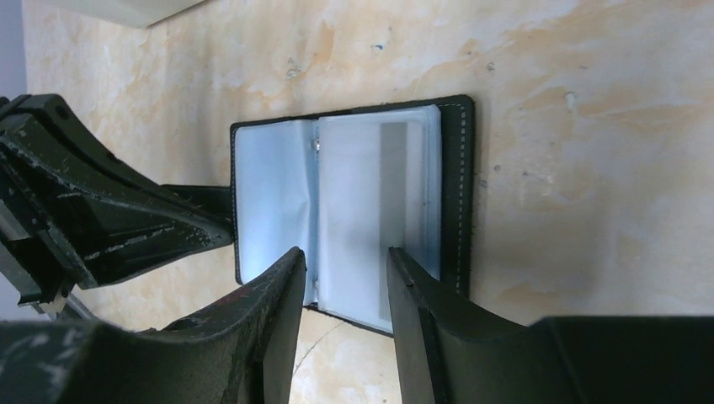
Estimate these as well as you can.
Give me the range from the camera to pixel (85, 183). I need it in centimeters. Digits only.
18.0
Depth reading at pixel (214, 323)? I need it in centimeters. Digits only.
7.4
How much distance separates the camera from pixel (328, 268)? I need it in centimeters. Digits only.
17.7
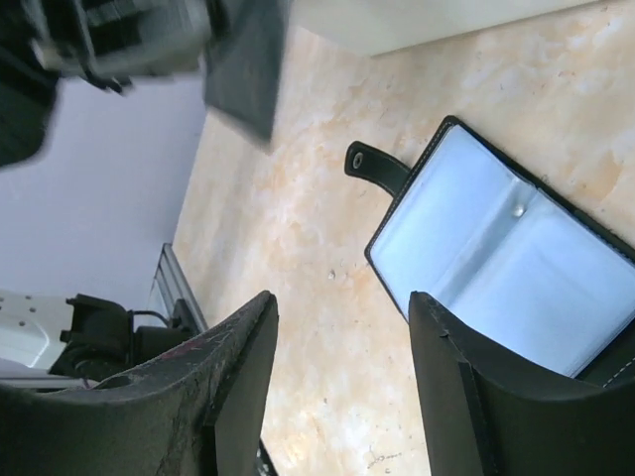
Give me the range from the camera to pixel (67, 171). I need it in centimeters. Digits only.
72.7
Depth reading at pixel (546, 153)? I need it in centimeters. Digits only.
18.7
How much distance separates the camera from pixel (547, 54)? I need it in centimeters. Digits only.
19.5
